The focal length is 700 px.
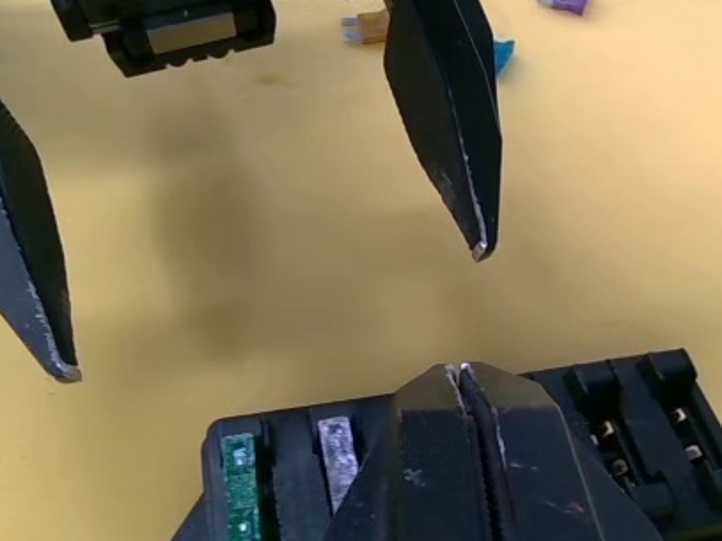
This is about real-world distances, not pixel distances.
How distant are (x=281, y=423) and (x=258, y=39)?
8.5 centimetres

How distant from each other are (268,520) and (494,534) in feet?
0.185

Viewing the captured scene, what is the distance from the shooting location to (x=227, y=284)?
0.173 meters

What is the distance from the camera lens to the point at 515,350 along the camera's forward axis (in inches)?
6.31

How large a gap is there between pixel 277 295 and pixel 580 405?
79mm

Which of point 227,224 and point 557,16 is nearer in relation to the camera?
point 227,224

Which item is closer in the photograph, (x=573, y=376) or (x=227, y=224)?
(x=573, y=376)

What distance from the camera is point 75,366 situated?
0.368 ft

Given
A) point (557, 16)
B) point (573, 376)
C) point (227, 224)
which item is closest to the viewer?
point (573, 376)

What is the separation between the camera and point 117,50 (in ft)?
0.488

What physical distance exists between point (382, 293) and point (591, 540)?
0.114 m

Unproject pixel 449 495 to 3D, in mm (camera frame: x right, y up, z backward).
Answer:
(8, -21, -63)

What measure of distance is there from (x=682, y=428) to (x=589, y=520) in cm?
7.1

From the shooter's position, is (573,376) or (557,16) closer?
(573,376)

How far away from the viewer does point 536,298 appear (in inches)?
6.74

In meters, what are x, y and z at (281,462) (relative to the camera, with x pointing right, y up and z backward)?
(-0.013, -0.032, -0.115)

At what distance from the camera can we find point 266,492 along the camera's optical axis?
0.111 m

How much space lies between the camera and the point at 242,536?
10.3 centimetres

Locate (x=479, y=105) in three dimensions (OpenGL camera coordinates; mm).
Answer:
(23, 31, -132)

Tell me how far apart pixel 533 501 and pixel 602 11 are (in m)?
0.254

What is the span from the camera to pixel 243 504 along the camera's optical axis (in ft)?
0.350

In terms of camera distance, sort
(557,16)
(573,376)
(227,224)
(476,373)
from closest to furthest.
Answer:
(476,373)
(573,376)
(227,224)
(557,16)

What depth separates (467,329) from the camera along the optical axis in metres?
0.164
